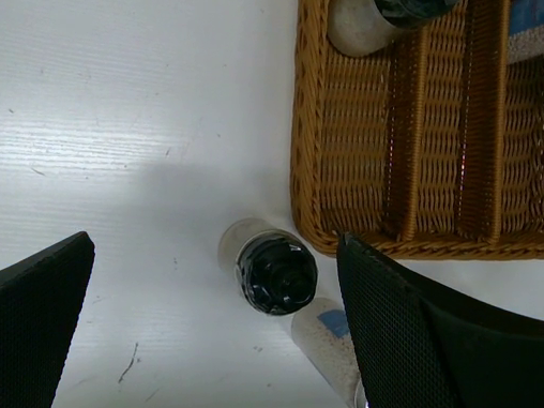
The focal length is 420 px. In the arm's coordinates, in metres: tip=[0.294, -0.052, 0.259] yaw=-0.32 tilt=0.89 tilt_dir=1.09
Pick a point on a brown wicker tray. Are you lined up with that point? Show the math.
Brown wicker tray: at (433, 148)
Where the gripper would land if lowered vertically: (170, 205)
Gap right in the picture ≈ 0.266 m
Gap up in the picture ≈ 0.060 m
Picture right, in the arm's axes = (cos(yaw), sin(yaw)) = (cos(-0.32), sin(-0.32)) = (0.949, -0.315)
Picture up, in the arm's axes = (-sin(yaw), cos(yaw)) = (0.315, 0.949)
Move = gap right * picture right + gap up * picture up = 0.266 * (0.949, -0.315) + 0.060 * (0.315, 0.949) = (0.271, -0.027) m
New position = tip + move = (0.294, -0.052) + (0.271, -0.027) = (0.565, -0.079) m
Length of the move = sqrt(0.271^2 + (-0.027)^2) = 0.272 m
Lined up (within 0.02 m)? 0.272 >= 0.02, so no
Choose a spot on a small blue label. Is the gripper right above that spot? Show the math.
Small blue label: at (530, 12)
Where the gripper would land if lowered vertically: (170, 205)
Gap right in the picture ≈ 0.314 m
Gap up in the picture ≈ 0.178 m
Picture right, in the arm's axes = (cos(yaw), sin(yaw)) = (cos(-0.32), sin(-0.32)) = (0.949, -0.315)
Picture up, in the arm's axes = (-sin(yaw), cos(yaw)) = (0.315, 0.949)
Move = gap right * picture right + gap up * picture up = 0.314 * (0.949, -0.315) + 0.178 * (0.315, 0.949) = (0.354, 0.070) m
New position = tip + move = (0.294, -0.052) + (0.354, 0.070) = (0.648, 0.018) m
Length of the move = sqrt(0.354^2 + 0.070^2) = 0.361 m
Lined up (within 0.02 m)? 0.361 >= 0.02, so no
